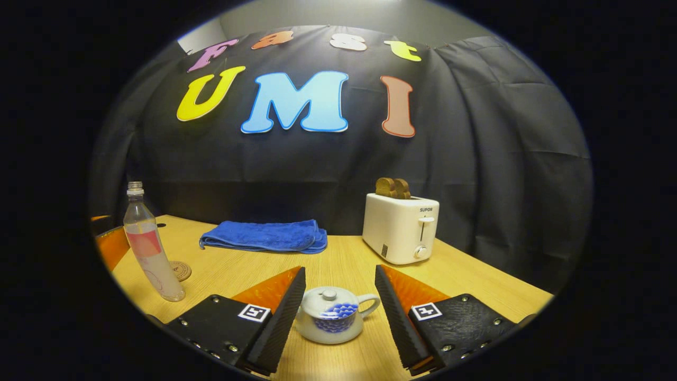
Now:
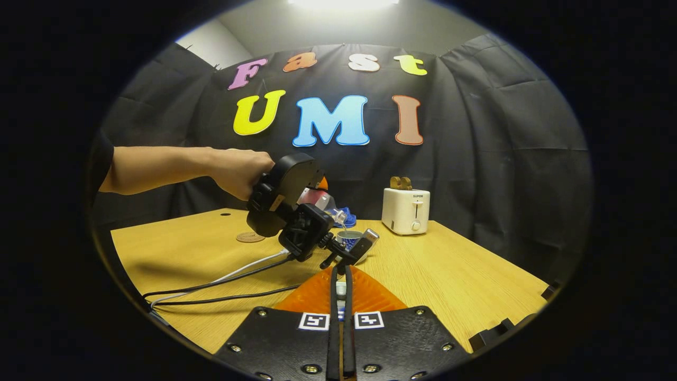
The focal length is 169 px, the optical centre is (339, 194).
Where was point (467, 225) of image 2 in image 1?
[467, 237]
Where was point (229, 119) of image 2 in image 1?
[175, 103]
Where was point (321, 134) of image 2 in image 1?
[281, 115]
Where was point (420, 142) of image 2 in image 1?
[412, 134]
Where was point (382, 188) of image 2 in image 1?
[363, 193]
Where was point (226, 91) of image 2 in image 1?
[185, 74]
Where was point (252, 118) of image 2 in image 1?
[198, 100]
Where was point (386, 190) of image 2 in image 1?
[371, 197]
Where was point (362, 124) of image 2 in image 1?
[339, 105]
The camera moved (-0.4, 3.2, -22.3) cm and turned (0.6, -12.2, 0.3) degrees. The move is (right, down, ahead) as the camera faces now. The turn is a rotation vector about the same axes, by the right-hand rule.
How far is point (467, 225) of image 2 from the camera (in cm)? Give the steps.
In image 1: (467, 237)
Lens distortion: too large to triangulate
Depth ≈ 62.1 cm
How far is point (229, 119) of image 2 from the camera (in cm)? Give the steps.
In image 1: (175, 103)
Lens distortion: too large to triangulate
Depth ≈ 74.7 cm
